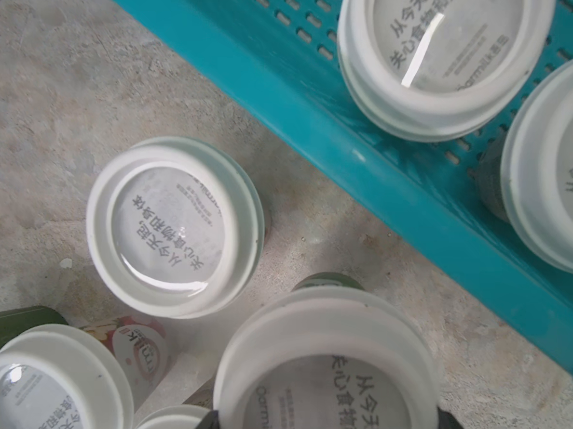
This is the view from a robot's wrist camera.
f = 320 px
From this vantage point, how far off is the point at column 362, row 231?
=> 19.6 centimeters
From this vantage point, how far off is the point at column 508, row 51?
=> 10.7 centimeters
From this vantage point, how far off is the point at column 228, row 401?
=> 8.2 centimeters
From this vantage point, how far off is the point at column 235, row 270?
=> 13.1 centimeters
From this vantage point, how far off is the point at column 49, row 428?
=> 16.6 centimeters
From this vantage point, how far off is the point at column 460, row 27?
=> 11.4 centimeters
